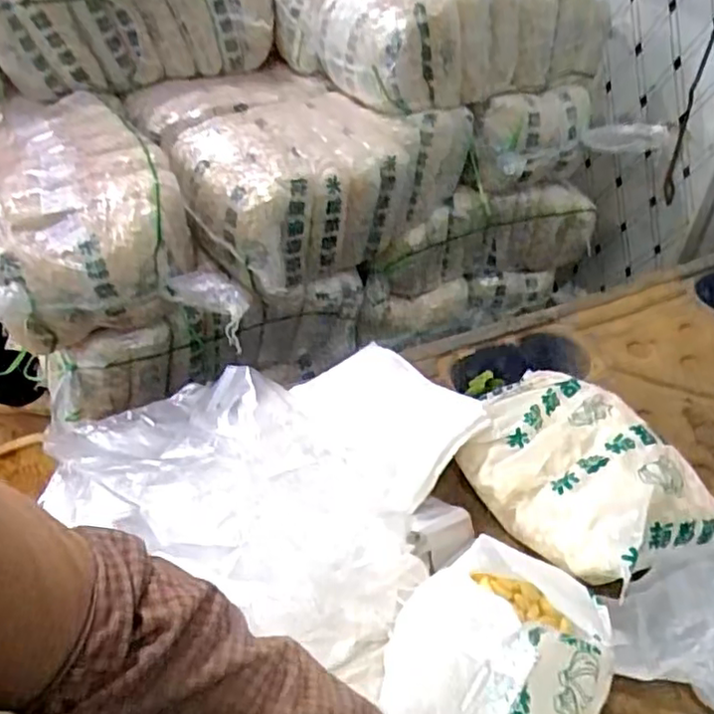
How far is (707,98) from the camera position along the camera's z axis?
1245mm

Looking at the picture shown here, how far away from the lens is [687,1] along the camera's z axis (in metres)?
1.271

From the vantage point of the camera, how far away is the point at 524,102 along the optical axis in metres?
1.217

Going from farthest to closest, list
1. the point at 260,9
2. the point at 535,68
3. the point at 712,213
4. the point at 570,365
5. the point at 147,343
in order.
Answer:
the point at 712,213 → the point at 260,9 → the point at 535,68 → the point at 147,343 → the point at 570,365

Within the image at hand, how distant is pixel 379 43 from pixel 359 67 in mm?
70

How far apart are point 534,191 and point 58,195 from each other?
0.910m

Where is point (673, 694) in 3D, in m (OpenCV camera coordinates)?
(0.288, 0.307, 0.580)

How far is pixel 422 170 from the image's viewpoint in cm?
113.4

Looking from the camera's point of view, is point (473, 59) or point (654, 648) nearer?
point (654, 648)

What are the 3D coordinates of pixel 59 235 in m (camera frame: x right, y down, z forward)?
(-0.420, -0.172, 0.900)

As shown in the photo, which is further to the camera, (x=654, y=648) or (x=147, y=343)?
(x=147, y=343)

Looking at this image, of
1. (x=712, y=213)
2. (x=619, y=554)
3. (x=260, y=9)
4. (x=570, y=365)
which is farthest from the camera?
(x=712, y=213)

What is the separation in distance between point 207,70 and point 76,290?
2.230 feet

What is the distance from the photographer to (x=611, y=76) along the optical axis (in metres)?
1.340

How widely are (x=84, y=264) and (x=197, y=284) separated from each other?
0.518 feet

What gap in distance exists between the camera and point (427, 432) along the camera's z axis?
2.380 feet

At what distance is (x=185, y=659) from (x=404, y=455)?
0.435 metres

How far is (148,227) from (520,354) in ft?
1.882

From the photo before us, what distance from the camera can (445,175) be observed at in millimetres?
1178

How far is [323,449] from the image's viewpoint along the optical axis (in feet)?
2.218

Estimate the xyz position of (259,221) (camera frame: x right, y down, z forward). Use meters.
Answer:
(-0.150, -0.207, 0.976)

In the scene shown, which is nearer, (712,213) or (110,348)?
(110,348)

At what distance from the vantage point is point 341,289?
3.831 feet
